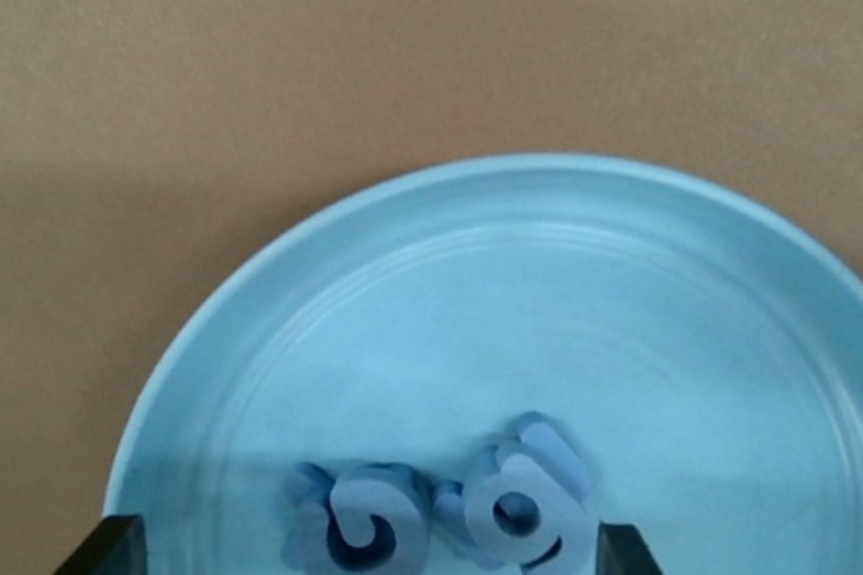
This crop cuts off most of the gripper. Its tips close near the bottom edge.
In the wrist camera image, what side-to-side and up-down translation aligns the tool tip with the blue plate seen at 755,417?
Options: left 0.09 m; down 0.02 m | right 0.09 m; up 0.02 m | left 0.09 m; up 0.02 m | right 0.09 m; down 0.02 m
right 0.09 m; up 0.02 m
